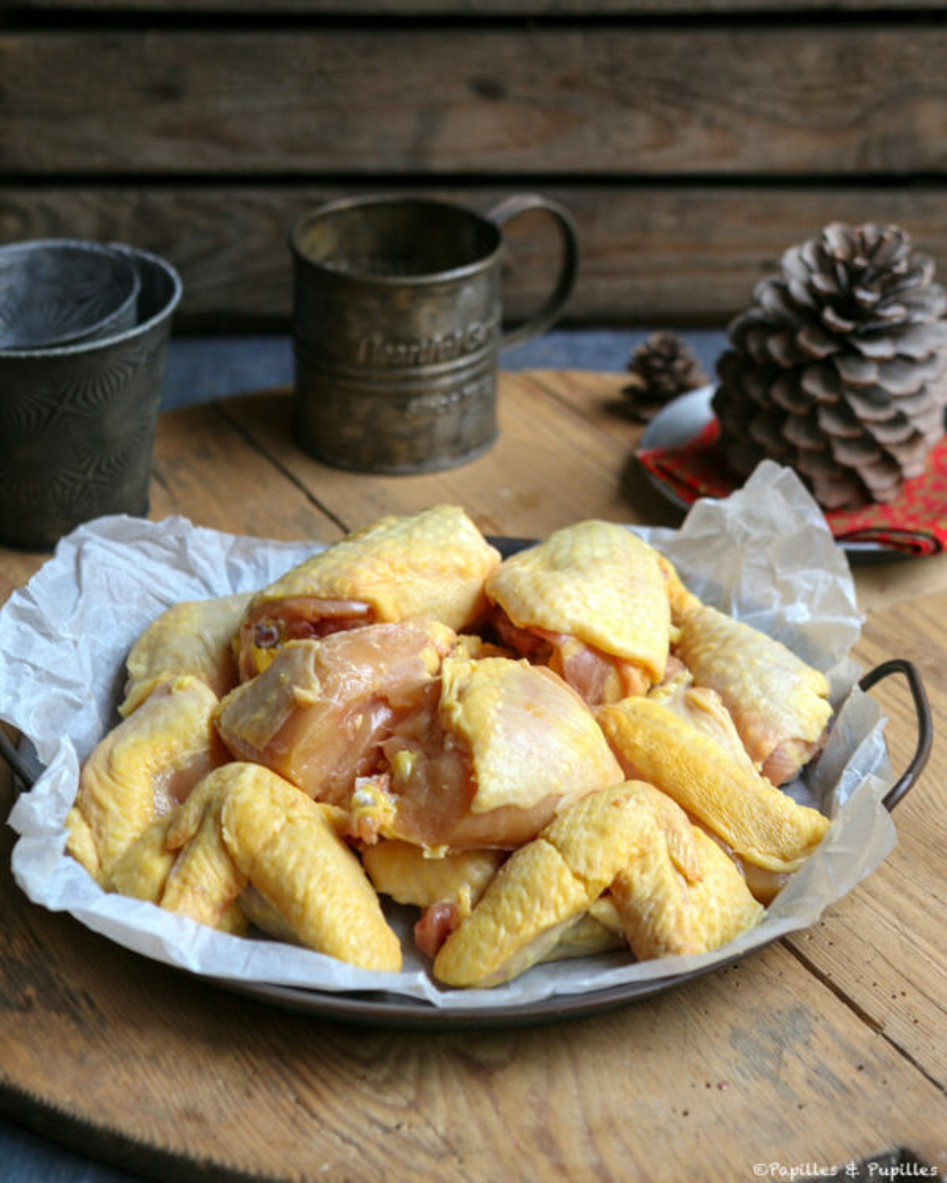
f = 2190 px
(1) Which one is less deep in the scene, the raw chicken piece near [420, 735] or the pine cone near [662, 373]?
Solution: The raw chicken piece.
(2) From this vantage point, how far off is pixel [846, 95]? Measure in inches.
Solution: 51.7 in.
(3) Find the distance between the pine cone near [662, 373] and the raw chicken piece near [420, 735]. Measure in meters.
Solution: 0.397 m.
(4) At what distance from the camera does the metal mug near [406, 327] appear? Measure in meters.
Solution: 1.036 m.
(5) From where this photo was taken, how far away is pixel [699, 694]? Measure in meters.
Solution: 0.839 m.
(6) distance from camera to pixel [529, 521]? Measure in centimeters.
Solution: 104.0 cm.
